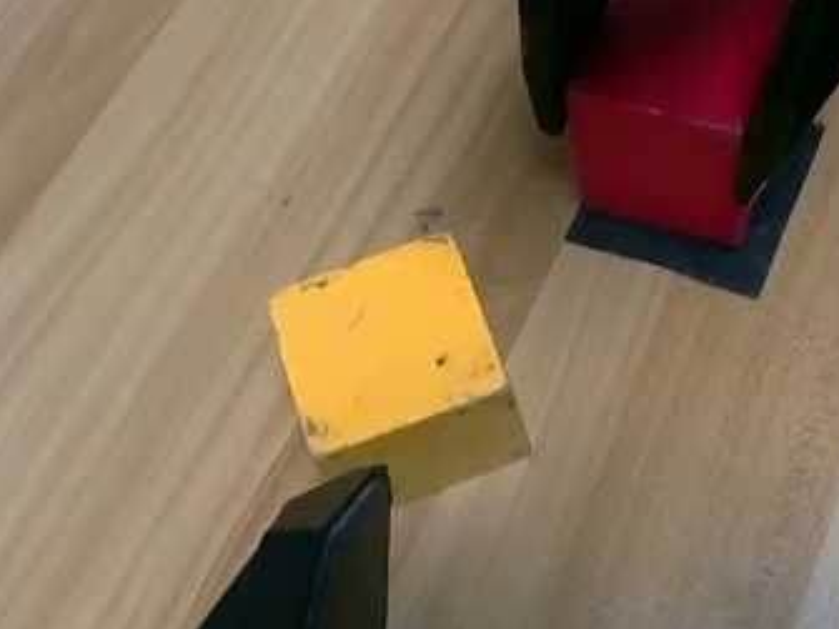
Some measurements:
For the yellow block located at (394, 372), the width is 1.5 in.
The segment joining the red block located at (679, 61) and the yellow block located at (394, 372) has a length of 3.5 in.
